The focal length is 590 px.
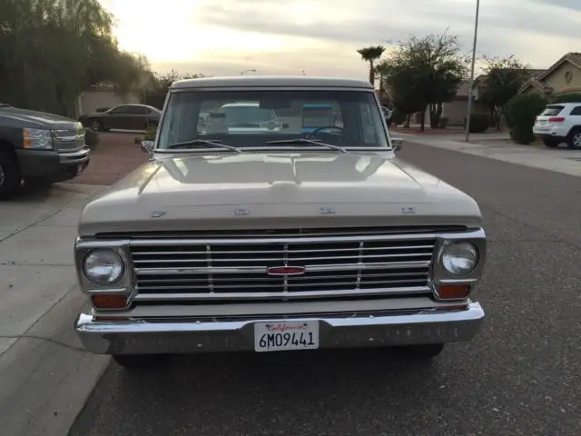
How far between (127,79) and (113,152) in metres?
7.00

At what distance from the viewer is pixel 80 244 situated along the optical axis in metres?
2.88

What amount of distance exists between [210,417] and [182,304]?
715 mm

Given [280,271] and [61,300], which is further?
[61,300]

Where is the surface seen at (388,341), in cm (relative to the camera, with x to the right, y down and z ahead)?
(50, 63, 299)

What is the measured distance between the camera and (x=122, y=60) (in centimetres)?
2356

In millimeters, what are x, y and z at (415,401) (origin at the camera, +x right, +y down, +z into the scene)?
(721, 1062, 3383)

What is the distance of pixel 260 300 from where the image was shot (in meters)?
2.99

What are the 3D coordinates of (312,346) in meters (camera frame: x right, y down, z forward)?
(0.11, 0.65, 2.96)

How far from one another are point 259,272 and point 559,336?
8.52ft

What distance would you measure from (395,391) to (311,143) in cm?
189

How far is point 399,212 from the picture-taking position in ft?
9.46

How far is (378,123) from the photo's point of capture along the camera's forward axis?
4656mm

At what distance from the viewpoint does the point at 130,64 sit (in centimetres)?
2473

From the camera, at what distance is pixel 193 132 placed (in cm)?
448

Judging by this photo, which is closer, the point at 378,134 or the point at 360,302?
the point at 360,302

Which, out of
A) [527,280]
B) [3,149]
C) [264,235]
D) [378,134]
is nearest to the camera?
[264,235]

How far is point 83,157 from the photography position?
31.2 feet

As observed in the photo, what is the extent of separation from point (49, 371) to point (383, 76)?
140ft

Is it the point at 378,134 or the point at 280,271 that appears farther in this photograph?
the point at 378,134

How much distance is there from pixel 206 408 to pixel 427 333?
4.31ft

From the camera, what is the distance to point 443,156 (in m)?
21.1

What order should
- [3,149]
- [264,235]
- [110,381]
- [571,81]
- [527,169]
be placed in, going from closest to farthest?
[264,235] < [110,381] < [3,149] < [527,169] < [571,81]
